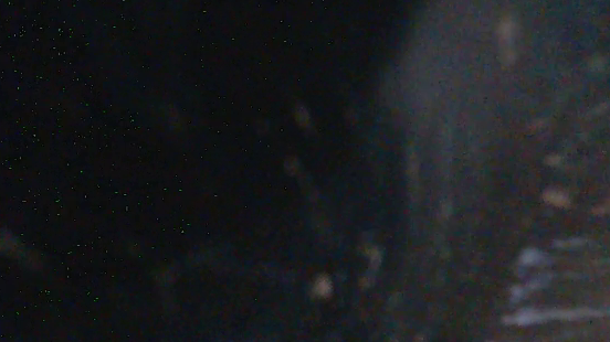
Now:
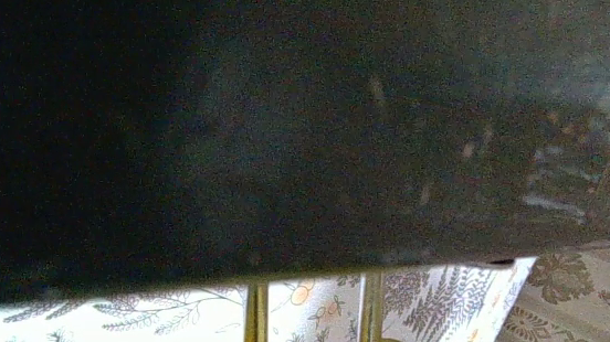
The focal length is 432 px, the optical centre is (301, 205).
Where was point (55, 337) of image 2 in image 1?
out of view
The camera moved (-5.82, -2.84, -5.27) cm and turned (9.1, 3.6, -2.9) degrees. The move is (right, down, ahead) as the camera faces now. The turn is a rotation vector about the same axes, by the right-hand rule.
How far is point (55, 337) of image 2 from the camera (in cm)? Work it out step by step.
In image 1: out of view, so can't triangulate
Depth ~ 11.4 cm
